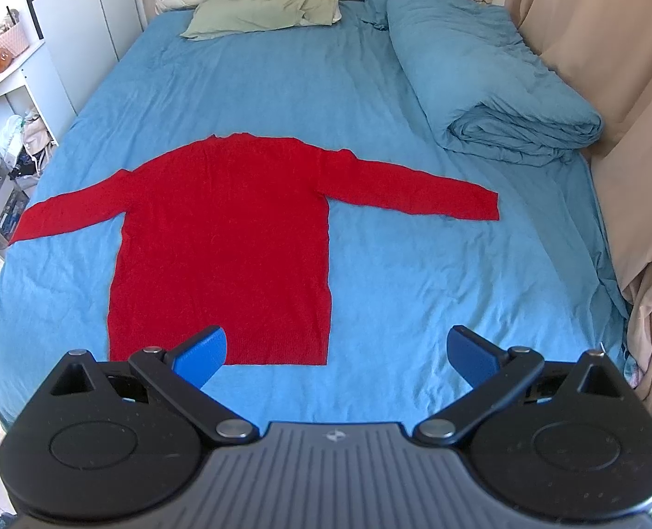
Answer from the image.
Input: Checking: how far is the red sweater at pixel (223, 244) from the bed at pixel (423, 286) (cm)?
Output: 37.9 centimeters
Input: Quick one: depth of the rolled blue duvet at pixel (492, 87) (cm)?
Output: 67.8 centimeters
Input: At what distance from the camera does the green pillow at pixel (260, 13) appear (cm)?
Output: 111.6 centimeters
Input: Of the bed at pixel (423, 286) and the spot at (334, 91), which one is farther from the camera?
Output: the spot at (334, 91)
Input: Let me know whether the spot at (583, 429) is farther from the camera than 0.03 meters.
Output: yep
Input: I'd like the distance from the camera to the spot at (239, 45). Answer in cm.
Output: 112.0 centimeters
